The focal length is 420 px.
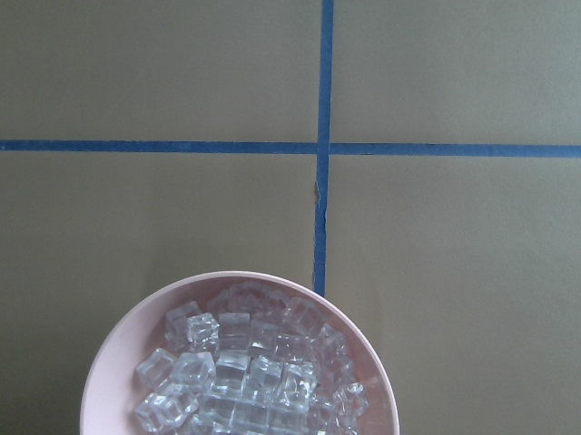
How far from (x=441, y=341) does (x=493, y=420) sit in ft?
0.25

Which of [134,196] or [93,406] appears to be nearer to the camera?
[93,406]

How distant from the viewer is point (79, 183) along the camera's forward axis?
14.81 inches

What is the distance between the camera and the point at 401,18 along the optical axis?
1.172 feet

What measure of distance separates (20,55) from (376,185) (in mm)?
345

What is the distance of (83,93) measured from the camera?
378 millimetres

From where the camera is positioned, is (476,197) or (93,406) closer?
(93,406)

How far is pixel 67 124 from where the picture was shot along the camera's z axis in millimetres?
379

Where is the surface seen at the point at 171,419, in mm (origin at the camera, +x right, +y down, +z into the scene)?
(-87, 147, 302)

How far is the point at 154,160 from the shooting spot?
37.1cm

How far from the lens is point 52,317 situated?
37.5 centimetres

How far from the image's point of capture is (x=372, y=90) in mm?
357

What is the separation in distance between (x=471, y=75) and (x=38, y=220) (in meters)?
0.40

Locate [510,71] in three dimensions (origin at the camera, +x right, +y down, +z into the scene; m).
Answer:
(0.182, -0.121, 0.349)

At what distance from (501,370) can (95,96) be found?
16.58 inches

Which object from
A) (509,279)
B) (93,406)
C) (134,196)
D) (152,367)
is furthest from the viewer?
(134,196)

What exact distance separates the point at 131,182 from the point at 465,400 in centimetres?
33.9

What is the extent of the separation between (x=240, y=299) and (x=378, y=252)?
0.402 feet

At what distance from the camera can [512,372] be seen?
0.34 metres

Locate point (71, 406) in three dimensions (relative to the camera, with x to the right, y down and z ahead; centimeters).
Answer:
(-19.5, 16.9, 37.1)

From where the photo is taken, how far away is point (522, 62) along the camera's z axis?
0.35 meters

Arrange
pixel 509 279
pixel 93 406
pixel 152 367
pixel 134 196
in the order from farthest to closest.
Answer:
pixel 134 196 → pixel 509 279 → pixel 152 367 → pixel 93 406

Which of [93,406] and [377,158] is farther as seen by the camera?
[377,158]
